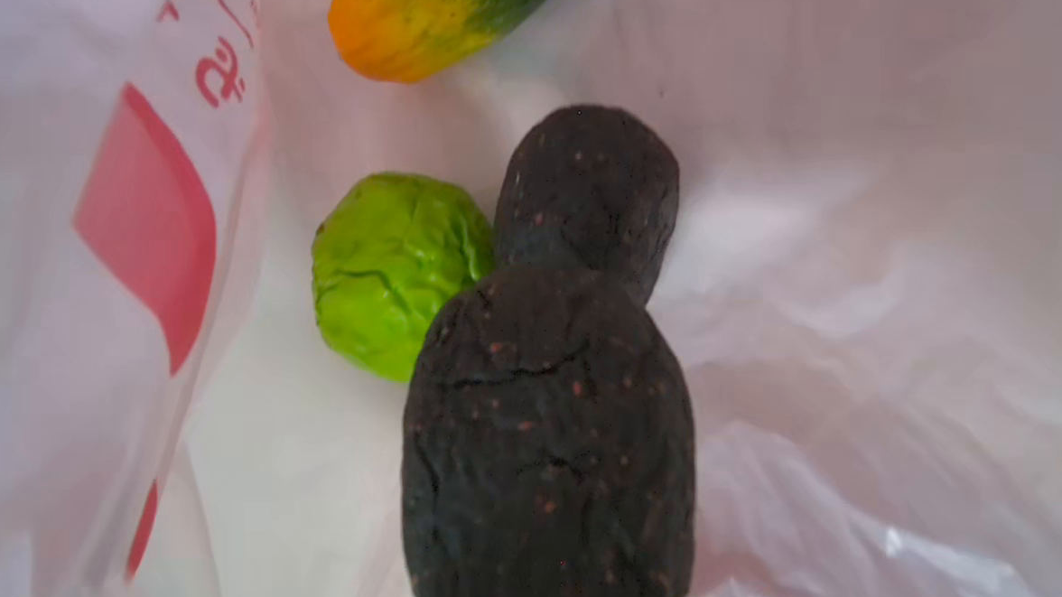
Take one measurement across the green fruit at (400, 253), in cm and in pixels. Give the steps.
Actual span ~ 6.5 cm
Endpoints: (331, 347), (452, 185)
Span in pixels = sqrt((452 - 331)**2 + (347 - 185)**2) = 202 px
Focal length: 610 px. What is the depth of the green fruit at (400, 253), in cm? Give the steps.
Depth = focal length * actual span / span in pixels = 610 * 6.5 / 202 = 19.6 cm
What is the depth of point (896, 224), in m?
0.165
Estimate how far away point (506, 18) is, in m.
0.207
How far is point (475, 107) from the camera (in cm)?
24.2
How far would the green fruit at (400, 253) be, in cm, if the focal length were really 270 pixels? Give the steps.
Depth = focal length * actual span / span in pixels = 270 * 6.5 / 202 = 8.7 cm
